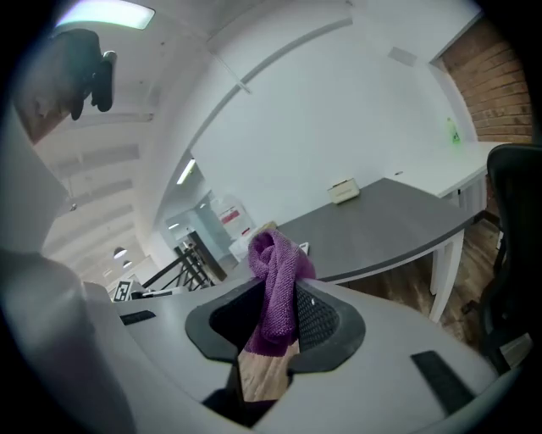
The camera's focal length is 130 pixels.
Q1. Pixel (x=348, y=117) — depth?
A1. 73.0 cm.

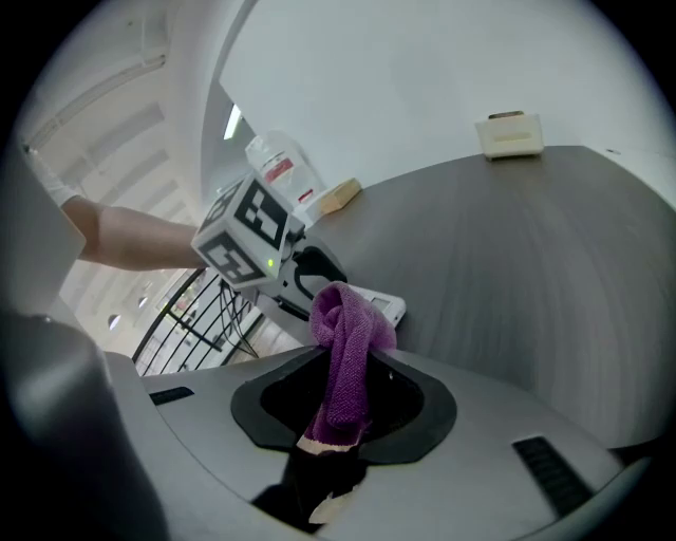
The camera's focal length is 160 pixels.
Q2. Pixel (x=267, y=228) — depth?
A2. 12.5 cm.

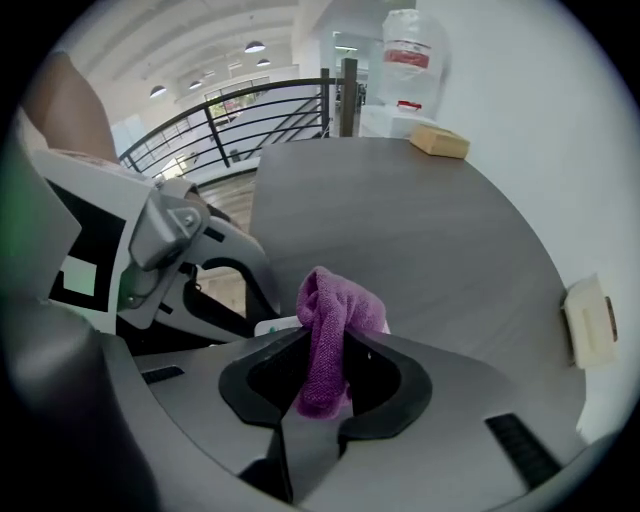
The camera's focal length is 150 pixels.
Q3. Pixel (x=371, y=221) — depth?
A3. 24.0 cm.

